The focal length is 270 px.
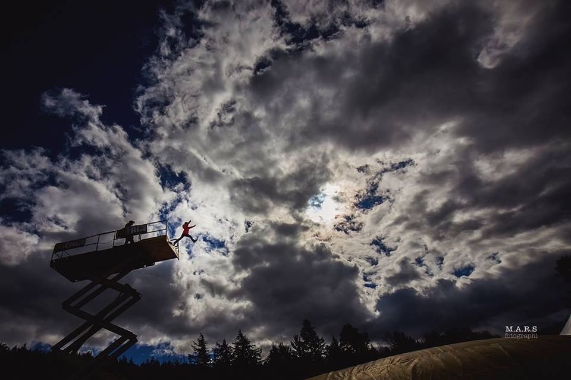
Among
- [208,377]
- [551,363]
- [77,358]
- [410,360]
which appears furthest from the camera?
[208,377]

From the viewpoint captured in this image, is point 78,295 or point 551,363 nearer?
point 551,363

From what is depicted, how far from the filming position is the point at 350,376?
6434 millimetres

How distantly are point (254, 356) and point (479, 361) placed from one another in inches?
2159

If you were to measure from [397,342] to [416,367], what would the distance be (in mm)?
68506

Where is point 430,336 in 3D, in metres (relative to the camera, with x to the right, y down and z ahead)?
(33.81, 34.02, 63.72)

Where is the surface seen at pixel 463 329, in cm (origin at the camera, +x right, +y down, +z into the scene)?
(4007, 3131, 6166)

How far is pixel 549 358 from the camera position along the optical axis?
5.00 m

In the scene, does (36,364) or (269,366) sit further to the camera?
(269,366)

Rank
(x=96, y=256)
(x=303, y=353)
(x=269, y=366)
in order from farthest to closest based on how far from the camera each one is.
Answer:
(x=303, y=353) → (x=269, y=366) → (x=96, y=256)

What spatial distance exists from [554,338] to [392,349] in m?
62.9

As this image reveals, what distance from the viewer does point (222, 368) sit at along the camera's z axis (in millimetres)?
33594

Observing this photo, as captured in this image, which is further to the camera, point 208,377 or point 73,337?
point 208,377

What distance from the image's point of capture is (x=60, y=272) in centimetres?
1391

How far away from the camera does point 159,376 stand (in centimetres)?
2256

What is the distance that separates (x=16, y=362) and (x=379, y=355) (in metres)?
57.0

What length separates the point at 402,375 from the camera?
18.6ft

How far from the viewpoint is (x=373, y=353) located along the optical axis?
54438mm

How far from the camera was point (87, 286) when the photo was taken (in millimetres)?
12609

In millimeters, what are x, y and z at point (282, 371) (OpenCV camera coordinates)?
(-443, 24632, 37094)

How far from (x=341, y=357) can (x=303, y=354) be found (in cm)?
866

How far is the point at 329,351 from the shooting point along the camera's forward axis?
57.3 m

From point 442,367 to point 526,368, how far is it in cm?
138
